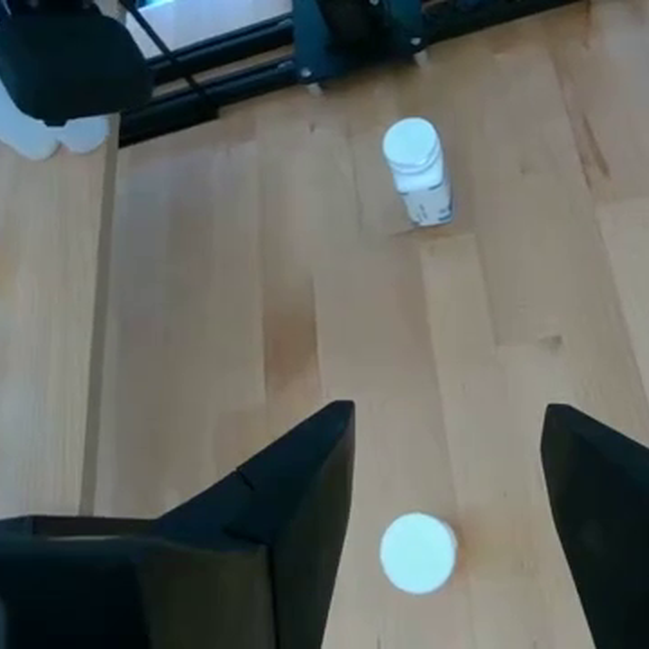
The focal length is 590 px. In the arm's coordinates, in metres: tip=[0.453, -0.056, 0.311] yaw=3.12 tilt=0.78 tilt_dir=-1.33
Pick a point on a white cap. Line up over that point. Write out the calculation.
White cap: pixel (413, 552)
Going straight down, the gripper lands at: (529, 535)
Error right in the picture ≈ -0.065 m
Error up in the picture ≈ -0.012 m
Picture right, in the arm's axes = (cos(yaw), sin(yaw)) = (cos(3.12), sin(3.12)) = (-1.000, 0.022)
Picture up, in the arm's axes = (-sin(yaw), cos(yaw)) = (-0.022, -1.000)
Move = error right × picture right + error up × picture up = -0.065 × (-1.000, 0.022) + (-0.012) × (-0.022, -1.000) = (0.065, 0.011) m
Target = tip + move = (0.453, -0.056) + (0.065, 0.011) = (0.518, -0.045) m
Distance to move = √(0.065² + 0.011²) = 0.066 m
Already lined up (within 0.02 m)? 0.066 ≥ 0.02, so no
